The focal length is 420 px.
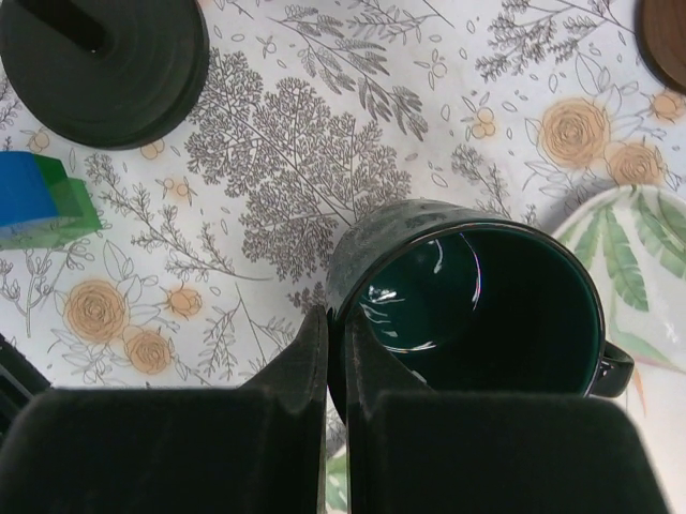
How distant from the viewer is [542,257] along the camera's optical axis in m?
0.150

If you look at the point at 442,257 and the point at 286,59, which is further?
the point at 286,59

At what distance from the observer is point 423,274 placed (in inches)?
8.57

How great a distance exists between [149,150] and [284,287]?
114 millimetres

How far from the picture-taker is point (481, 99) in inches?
9.42

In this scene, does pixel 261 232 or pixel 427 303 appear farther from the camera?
pixel 261 232

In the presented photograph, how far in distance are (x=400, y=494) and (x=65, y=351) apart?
0.959ft

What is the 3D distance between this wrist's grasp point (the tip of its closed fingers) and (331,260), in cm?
10.0

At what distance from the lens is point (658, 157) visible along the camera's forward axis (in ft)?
0.785

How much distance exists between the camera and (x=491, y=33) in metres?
0.236

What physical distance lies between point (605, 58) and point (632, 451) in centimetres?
27.3

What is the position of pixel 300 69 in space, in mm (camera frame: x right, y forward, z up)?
(-25, 241, 111)

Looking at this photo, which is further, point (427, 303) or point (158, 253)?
point (158, 253)

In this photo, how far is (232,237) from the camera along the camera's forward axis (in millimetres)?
250

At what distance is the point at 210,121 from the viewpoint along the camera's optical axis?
0.245 metres

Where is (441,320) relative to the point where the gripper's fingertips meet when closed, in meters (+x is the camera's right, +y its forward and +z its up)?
(0.052, 0.070, -0.012)

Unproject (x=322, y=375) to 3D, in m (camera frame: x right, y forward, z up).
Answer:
(-0.004, 0.087, -0.023)

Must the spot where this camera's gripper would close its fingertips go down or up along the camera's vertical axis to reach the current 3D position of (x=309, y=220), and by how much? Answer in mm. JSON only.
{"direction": "up", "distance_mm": 44}

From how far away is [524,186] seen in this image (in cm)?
24.3

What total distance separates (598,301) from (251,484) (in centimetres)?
13.9

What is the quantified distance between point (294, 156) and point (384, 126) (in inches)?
2.16

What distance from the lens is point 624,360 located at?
0.511ft

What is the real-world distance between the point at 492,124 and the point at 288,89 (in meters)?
0.119

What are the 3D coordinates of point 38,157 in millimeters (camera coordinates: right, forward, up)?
(-143, 194, 49)

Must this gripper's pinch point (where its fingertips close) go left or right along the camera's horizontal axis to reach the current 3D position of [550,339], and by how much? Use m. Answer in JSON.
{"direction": "right", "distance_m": 0.082}
